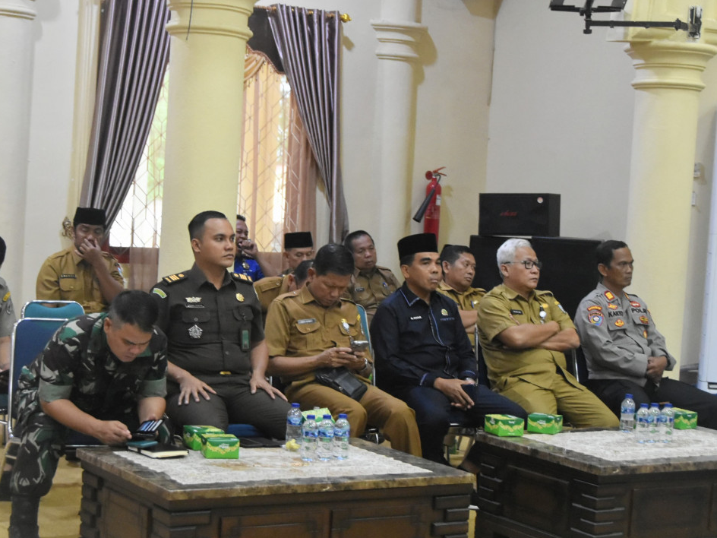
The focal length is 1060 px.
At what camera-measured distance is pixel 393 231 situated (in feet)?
29.3

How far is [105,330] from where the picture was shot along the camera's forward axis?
3.89 m

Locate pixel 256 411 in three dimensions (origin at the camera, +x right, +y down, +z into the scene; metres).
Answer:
(-0.46, 0.64, 4.73)

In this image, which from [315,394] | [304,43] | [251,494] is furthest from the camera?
[304,43]

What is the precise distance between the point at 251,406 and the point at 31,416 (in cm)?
103

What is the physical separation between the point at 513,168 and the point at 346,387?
4792 mm

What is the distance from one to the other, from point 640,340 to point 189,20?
10.0ft

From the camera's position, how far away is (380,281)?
24.6 ft

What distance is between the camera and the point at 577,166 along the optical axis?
8759 mm

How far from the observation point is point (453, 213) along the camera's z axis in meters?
9.45

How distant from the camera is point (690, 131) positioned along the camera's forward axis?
702cm

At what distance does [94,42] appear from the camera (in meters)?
7.84

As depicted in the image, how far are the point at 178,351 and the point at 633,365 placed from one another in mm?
2579

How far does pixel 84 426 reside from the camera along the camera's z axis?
12.8 ft

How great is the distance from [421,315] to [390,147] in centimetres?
359

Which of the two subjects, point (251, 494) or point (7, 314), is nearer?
point (251, 494)

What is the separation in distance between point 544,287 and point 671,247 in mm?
1055

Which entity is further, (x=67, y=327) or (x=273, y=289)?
(x=273, y=289)

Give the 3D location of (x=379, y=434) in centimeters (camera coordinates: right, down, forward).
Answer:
(10, 82, 525)

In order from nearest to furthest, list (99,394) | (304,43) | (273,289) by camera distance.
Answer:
1. (99,394)
2. (273,289)
3. (304,43)

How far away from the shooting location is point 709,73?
809 centimetres

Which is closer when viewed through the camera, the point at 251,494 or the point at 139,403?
the point at 251,494

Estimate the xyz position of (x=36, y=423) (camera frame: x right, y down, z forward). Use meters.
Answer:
(-1.25, 0.60, 4.06)
